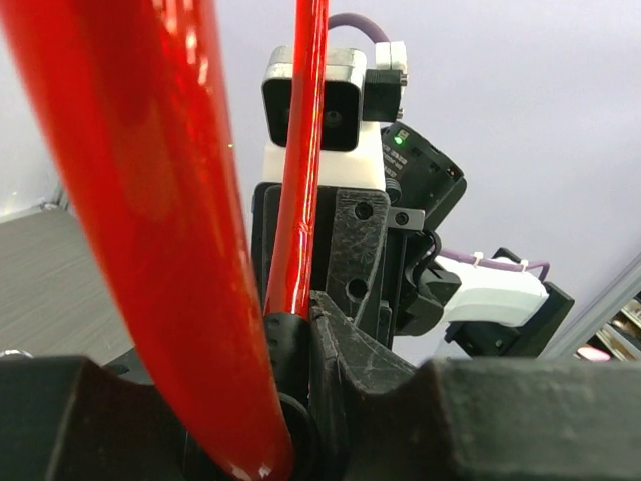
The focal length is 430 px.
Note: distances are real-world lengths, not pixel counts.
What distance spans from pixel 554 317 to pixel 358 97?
1.292ft

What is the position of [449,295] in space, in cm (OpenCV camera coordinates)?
(9.8, 4.2, 34.2)

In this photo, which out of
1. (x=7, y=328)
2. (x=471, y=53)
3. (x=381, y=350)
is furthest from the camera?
(x=471, y=53)

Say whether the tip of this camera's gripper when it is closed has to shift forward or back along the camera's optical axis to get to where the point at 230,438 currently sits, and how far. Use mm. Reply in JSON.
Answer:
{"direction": "back", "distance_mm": 84}

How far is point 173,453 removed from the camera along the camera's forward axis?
2.35 inches

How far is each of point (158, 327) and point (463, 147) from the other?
79.9 centimetres

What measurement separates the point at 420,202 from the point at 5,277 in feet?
2.31

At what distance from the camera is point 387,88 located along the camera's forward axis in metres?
0.19

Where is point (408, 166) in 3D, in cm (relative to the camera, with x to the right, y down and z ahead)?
(5.2, -4.5, 26.8)

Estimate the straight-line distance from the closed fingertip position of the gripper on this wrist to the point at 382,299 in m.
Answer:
0.09

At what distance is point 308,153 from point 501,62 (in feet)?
2.35

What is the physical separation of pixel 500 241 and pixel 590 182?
16.9 cm

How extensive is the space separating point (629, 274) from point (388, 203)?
2.593ft

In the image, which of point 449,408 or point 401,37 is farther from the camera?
point 401,37

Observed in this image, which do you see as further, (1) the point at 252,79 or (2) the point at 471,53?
(1) the point at 252,79

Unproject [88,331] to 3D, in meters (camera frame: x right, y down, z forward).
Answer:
(-0.379, 0.148, 0.674)

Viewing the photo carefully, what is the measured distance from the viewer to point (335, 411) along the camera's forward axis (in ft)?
0.24

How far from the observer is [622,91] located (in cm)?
72.6

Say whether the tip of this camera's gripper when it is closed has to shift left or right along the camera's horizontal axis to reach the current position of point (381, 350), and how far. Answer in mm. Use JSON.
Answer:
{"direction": "right", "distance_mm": 29}

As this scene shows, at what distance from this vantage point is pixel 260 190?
19.7 cm

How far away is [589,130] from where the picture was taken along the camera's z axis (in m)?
0.75

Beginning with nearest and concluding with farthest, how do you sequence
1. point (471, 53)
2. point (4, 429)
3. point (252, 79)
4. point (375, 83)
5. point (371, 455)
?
point (4, 429) < point (371, 455) < point (375, 83) < point (471, 53) < point (252, 79)

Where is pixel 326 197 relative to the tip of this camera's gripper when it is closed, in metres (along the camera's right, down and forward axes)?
(0.019, -0.037, 0.043)

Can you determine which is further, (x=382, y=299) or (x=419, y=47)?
(x=419, y=47)

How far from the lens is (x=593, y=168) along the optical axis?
763 millimetres

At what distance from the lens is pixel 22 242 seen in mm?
752

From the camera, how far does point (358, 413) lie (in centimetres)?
5.5
